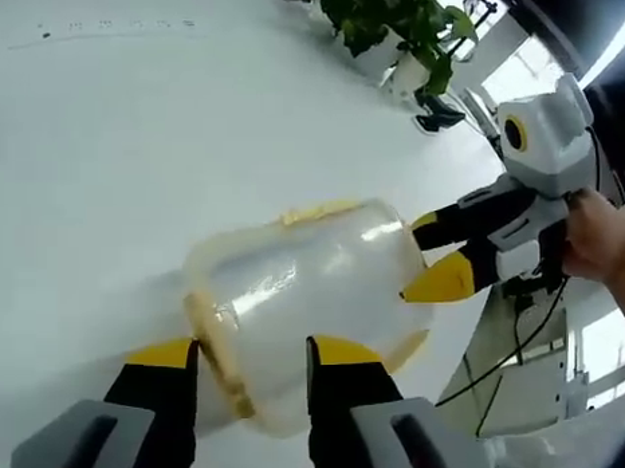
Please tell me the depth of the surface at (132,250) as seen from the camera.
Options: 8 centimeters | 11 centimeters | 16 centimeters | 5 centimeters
16 centimeters

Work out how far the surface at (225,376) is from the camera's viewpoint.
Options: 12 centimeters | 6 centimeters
12 centimeters

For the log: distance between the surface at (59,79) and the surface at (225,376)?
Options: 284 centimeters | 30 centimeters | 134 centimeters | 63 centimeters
30 centimeters

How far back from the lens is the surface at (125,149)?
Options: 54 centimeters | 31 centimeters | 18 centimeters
18 centimeters

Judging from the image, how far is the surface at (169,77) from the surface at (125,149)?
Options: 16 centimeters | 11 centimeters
11 centimeters

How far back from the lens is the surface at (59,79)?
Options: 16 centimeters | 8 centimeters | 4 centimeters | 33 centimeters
16 centimeters

